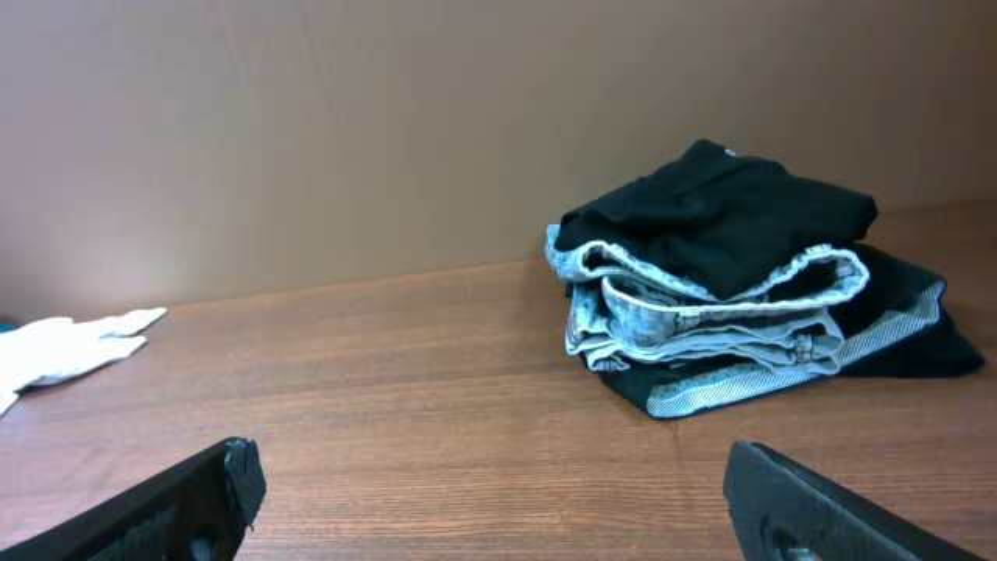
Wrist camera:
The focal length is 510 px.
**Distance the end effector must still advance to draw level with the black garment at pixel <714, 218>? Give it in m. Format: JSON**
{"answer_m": 0.300}

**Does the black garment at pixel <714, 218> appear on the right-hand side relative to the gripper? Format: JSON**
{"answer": true}

